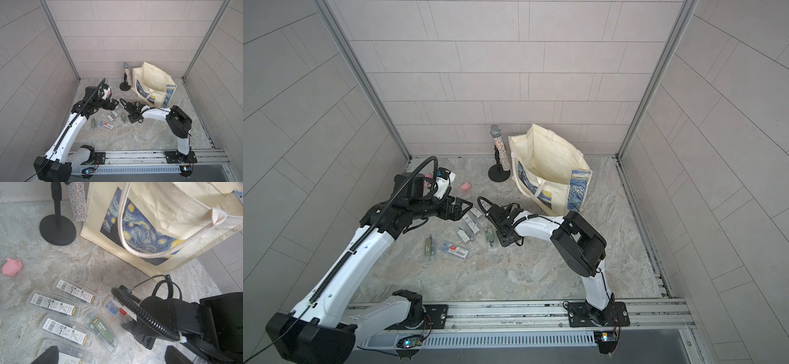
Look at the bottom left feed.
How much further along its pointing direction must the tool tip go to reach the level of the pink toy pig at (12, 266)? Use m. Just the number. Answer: 0.22
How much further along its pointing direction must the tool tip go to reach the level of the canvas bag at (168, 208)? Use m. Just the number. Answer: 0.20
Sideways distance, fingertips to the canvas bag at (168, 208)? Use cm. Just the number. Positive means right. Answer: +11
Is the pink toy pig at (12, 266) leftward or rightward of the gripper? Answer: left
